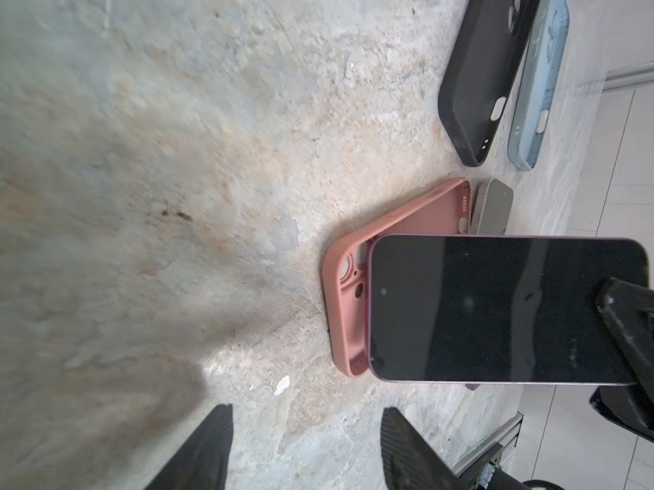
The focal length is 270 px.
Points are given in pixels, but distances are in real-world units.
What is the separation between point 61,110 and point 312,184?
80 millimetres

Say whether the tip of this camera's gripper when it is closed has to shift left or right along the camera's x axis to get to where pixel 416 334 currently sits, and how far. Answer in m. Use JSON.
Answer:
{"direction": "right", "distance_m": 0.053}

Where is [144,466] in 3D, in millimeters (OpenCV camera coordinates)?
(-61, 69, 83)

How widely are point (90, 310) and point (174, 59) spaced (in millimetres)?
70

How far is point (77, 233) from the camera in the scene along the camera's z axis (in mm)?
66

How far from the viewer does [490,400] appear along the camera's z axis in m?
0.412

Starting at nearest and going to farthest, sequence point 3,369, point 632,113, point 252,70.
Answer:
1. point 3,369
2. point 252,70
3. point 632,113

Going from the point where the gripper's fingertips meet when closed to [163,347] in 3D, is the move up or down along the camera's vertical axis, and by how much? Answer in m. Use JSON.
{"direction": "up", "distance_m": 0.025}

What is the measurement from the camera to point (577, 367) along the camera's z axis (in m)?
0.146

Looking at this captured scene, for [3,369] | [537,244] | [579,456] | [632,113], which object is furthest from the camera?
[632,113]

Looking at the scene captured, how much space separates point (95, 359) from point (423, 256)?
0.138m

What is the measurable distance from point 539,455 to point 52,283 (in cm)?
87.8

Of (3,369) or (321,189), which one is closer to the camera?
(3,369)

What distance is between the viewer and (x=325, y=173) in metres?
0.124

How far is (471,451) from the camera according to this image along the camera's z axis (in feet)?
1.261

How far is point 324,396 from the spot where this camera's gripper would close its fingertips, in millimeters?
57

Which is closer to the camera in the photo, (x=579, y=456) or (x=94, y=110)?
(x=94, y=110)

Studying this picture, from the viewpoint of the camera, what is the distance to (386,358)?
14.2 cm

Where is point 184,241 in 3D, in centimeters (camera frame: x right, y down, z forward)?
(-4.6, -0.1, 8.5)

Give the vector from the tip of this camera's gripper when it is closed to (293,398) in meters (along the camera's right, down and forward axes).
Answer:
(-0.009, 0.013, 0.037)

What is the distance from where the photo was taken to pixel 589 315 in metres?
0.148

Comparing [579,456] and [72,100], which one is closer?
[72,100]

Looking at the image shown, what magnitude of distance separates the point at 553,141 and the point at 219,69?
1.592 feet

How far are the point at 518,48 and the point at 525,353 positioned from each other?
22.7cm

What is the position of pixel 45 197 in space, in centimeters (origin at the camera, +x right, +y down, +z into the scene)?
(-6.8, -1.1, 6.1)

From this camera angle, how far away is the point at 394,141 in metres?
0.156

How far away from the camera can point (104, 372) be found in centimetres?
7.3
